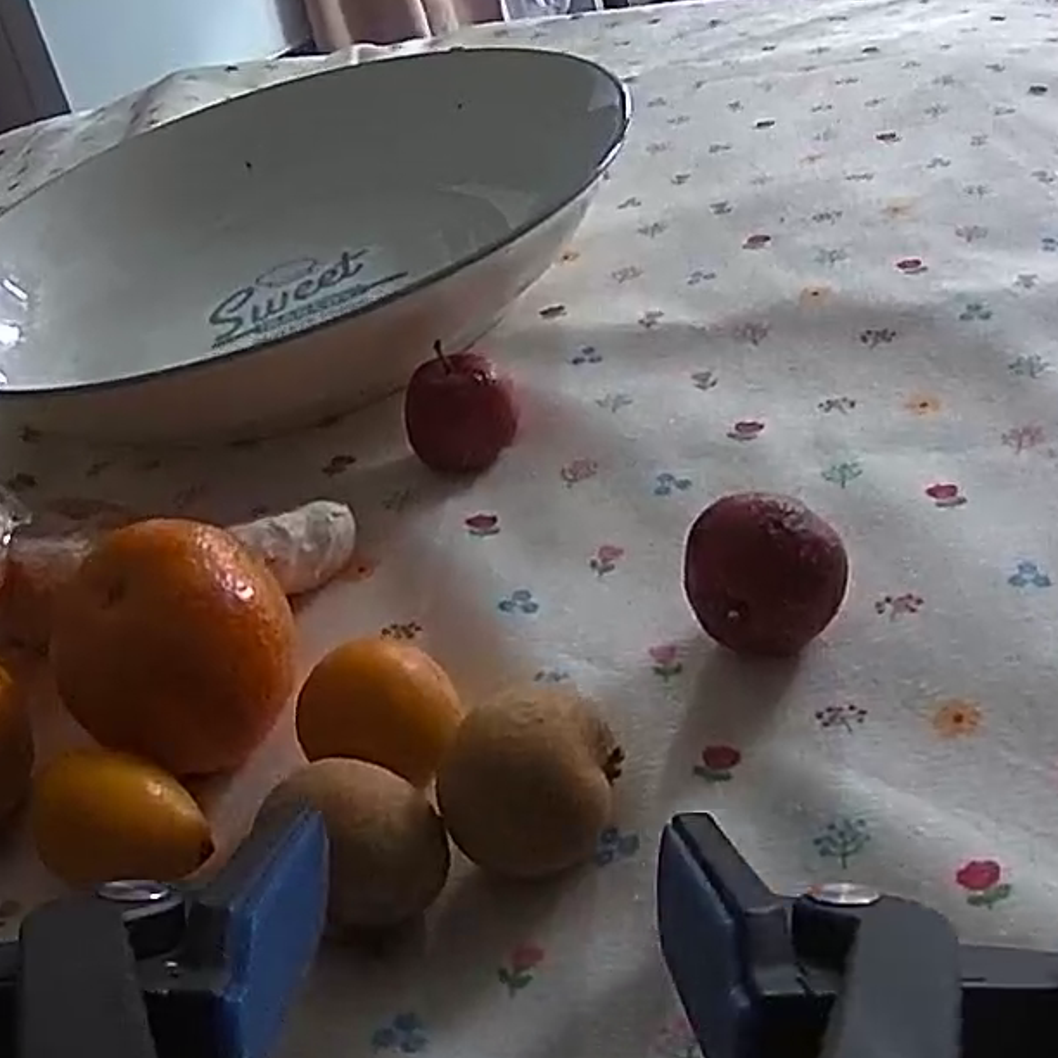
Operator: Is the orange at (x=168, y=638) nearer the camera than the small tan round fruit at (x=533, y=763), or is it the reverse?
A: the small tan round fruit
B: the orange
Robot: A: the small tan round fruit
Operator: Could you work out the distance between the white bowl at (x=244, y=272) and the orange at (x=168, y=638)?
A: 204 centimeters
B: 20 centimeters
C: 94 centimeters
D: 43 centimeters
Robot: B: 20 centimeters
